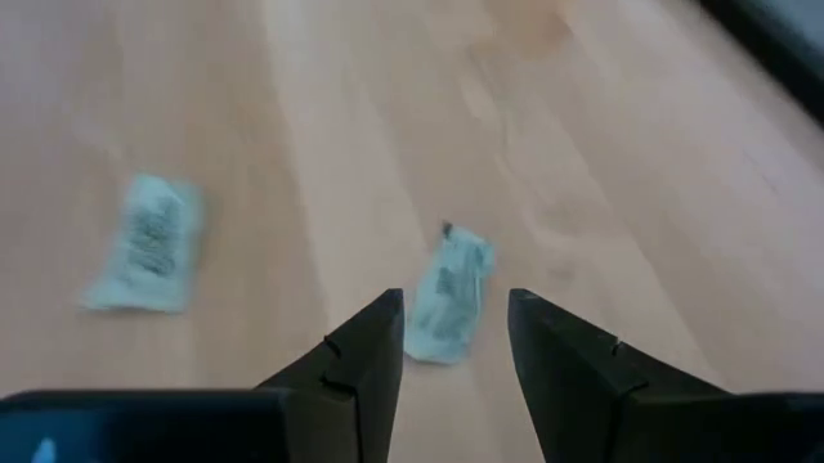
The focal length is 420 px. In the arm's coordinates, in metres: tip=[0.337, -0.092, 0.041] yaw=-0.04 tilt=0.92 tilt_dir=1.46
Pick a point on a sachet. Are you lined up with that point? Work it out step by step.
Sachet: pixel (451, 299)
Going straight down, the gripper lands at: (429, 358)
Gap right in the image ≈ 0.009 m
Gap up in the image ≈ 0.023 m
Image right, in the arm's axes = (cos(yaw), sin(yaw)) = (cos(-0.04), sin(-0.04)) = (0.999, -0.040)
Image up, in the arm's axes = (-sin(yaw), cos(yaw)) = (0.040, 0.999)
Move = gap right × image right + gap up × image up = 0.009 × (0.999, -0.040) + 0.023 × (0.040, 0.999) = (0.010, 0.023) m
New position = tip + move = (0.337, -0.092) + (0.010, 0.023) = (0.347, -0.069) m
Distance to move = √(0.010² + 0.023²) = 0.025 m
Lined up (within 0.02 m)? 0.025 ≥ 0.02, so no
